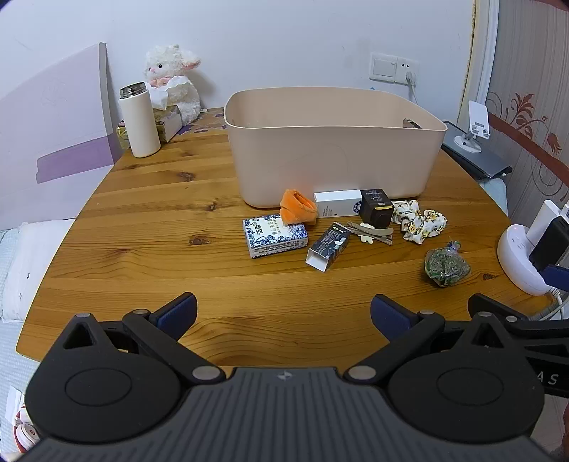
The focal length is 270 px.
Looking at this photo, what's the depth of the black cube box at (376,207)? 30.3 centimetres
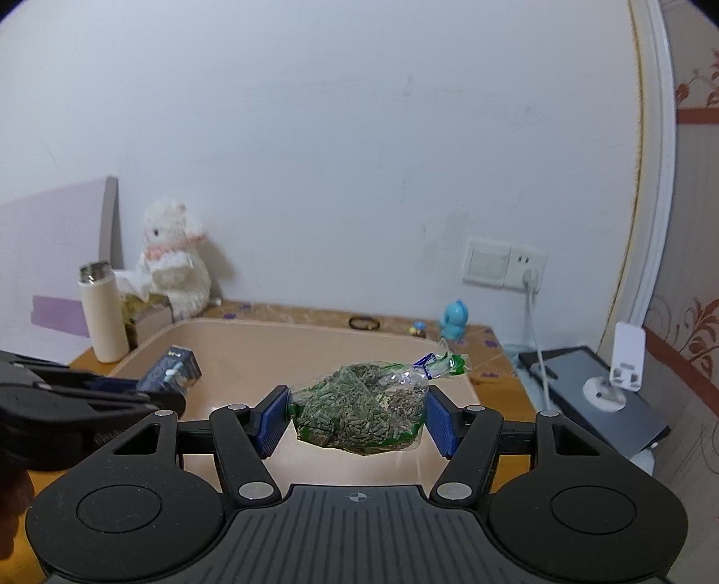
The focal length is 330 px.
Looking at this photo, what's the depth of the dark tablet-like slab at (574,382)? 54.5 centimetres
